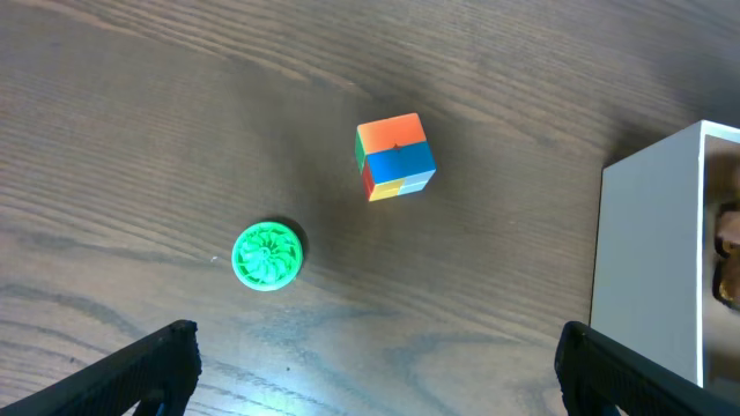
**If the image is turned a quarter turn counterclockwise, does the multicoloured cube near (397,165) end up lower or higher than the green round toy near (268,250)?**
Higher

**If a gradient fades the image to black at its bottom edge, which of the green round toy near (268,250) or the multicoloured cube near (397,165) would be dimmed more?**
The green round toy

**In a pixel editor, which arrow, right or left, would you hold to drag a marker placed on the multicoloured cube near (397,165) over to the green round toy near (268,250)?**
Left

